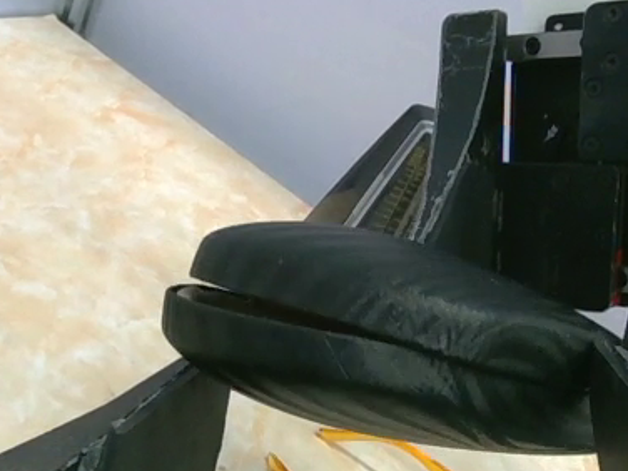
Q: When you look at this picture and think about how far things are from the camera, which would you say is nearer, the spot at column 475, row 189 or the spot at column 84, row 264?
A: It looks like the spot at column 475, row 189 is nearer.
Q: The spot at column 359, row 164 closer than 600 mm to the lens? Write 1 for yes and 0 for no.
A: 1
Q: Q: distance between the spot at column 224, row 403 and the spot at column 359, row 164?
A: I get 342 mm.
